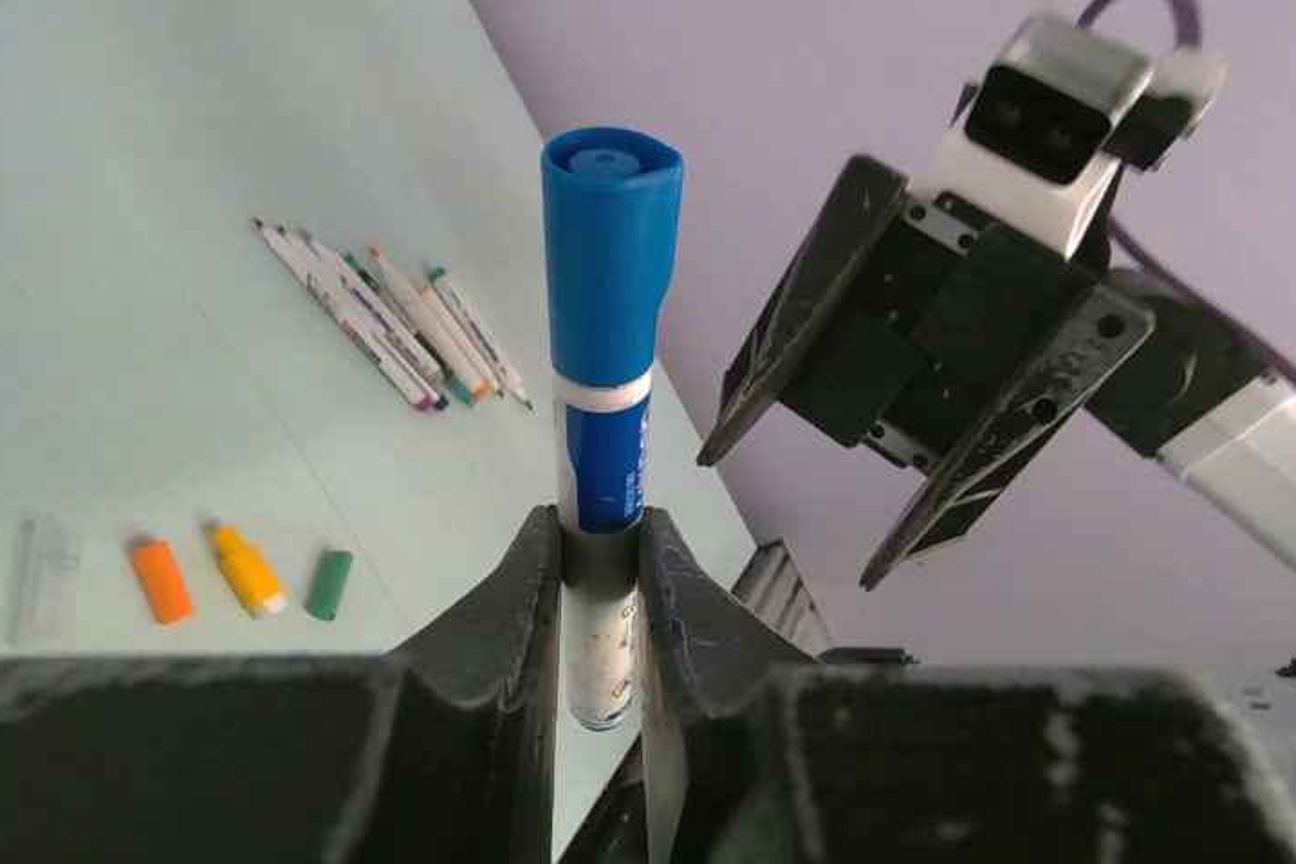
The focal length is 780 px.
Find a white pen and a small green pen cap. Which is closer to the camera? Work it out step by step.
White pen: at (443, 280), depth ≈ 50.7 cm
Small green pen cap: at (331, 578), depth ≈ 35.0 cm
Comparison: 35.0 < 50.7
Closer to the camera: small green pen cap
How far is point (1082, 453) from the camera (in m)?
0.678
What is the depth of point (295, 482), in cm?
36.1
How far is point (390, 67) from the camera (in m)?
0.572
